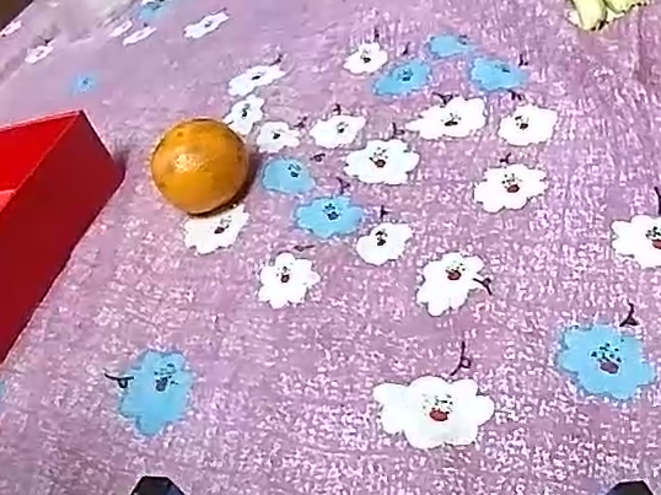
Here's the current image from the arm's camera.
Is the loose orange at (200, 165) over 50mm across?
no

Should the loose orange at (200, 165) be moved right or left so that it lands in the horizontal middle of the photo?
right

